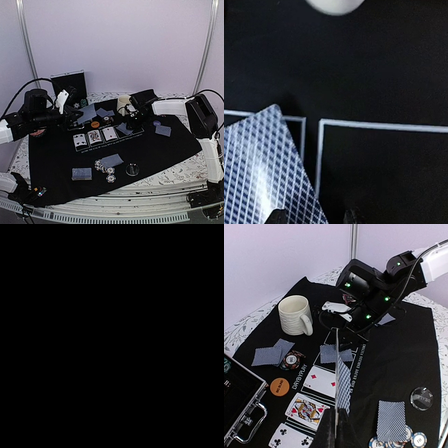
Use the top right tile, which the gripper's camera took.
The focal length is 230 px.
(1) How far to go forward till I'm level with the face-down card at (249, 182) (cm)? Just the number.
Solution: 0.7
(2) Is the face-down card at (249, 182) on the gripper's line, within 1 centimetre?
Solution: nope
